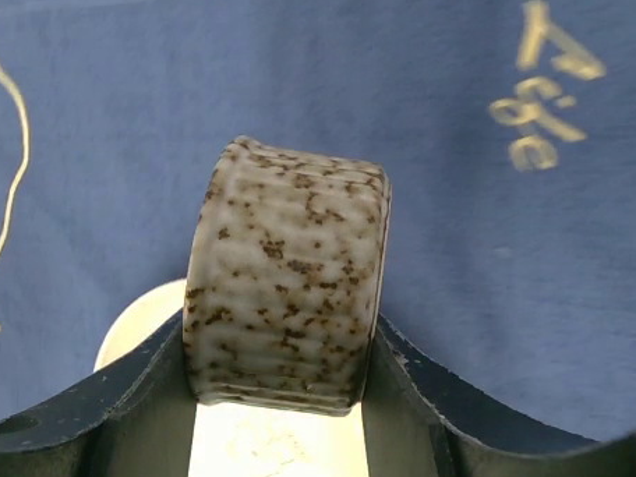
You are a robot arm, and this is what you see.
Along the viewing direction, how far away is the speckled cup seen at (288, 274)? 0.111m.
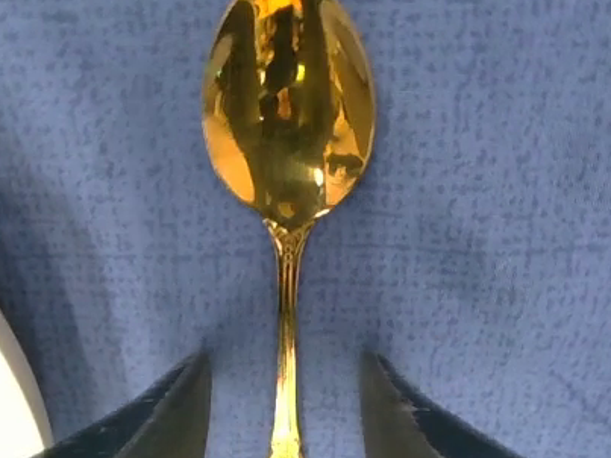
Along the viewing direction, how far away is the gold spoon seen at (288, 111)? 0.119m.
